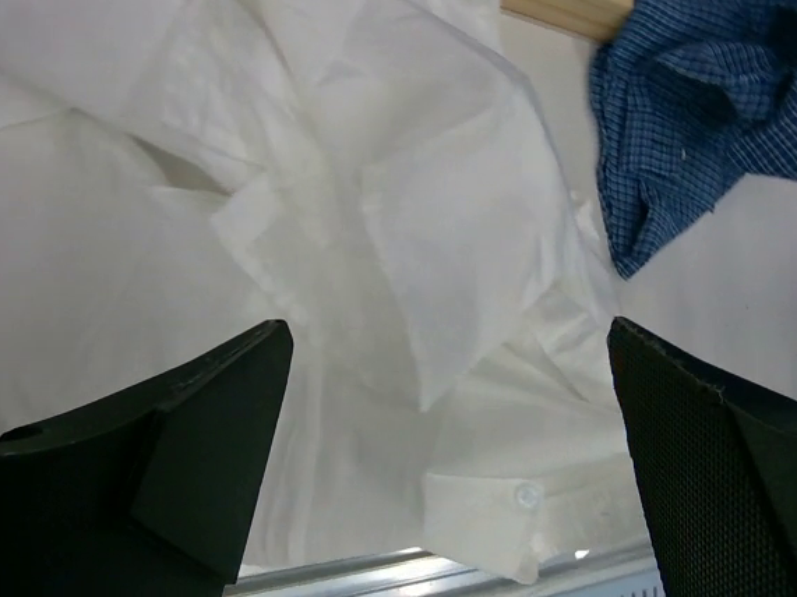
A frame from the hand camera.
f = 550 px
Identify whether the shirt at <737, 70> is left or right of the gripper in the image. right
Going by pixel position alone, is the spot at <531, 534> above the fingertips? no
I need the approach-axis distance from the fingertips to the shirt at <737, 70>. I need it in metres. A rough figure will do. 0.29
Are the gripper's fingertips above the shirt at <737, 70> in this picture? no
